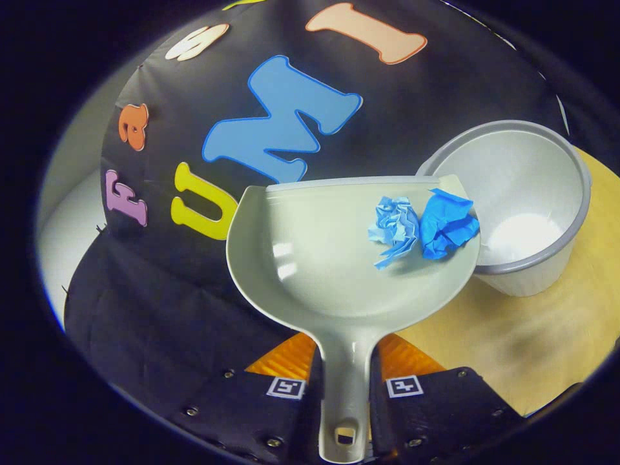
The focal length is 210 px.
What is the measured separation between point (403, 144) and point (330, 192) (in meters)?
0.469

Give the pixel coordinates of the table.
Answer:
(604, 271)

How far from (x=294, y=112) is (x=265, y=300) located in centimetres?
53.1

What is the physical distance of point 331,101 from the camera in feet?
1.452

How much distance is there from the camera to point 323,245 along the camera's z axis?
0.170m

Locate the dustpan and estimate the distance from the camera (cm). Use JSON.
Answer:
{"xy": [332, 258], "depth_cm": 16.4}

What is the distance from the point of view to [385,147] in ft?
1.671

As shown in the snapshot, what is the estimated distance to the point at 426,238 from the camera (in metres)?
0.136

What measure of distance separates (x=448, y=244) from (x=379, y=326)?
8.5 centimetres

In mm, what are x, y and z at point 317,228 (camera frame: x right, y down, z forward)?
(6, -3, 177)

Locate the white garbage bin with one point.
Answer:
[533,194]

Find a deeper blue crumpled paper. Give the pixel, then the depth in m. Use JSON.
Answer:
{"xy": [449, 223], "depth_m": 0.123}

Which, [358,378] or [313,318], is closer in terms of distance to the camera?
[358,378]

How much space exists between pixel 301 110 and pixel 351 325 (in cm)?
55.8

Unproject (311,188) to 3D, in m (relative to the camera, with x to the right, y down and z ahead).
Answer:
(0.001, -0.047, 0.189)

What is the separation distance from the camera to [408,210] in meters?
0.148

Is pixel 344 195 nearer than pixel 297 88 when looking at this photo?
Yes

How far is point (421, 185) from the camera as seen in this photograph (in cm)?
16.1

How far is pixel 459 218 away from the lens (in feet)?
0.383

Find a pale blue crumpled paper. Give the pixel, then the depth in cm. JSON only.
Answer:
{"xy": [394, 226], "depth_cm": 15.1}

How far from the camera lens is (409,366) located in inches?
2.91

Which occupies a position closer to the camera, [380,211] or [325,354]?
[325,354]
